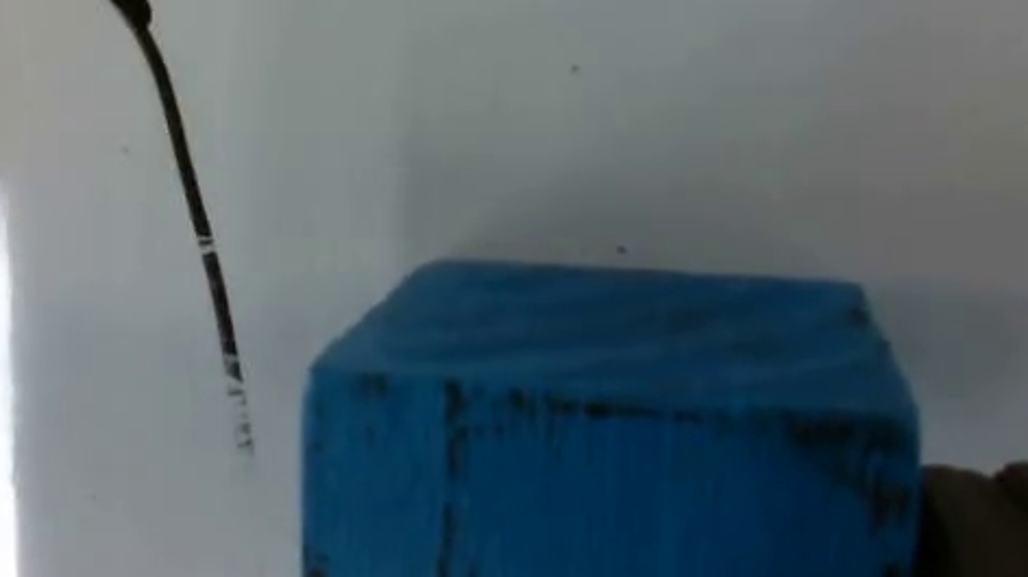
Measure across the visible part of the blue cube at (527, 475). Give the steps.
Physical span ≈ 4.8 cm
Edges: (303, 475), (920, 475)
Apparent span = 920 − 303 = 617 px
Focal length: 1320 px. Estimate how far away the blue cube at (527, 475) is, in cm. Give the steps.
Depth = focal length × physical span / apparent span = 1320 × 4.8 / 617 = 10.3 cm
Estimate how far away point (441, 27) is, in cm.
15.2
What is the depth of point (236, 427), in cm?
16.4
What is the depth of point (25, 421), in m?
0.170
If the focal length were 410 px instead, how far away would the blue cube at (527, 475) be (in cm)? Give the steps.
Depth = focal length × physical span / apparent span = 410 × 4.8 / 617 = 3.2 cm
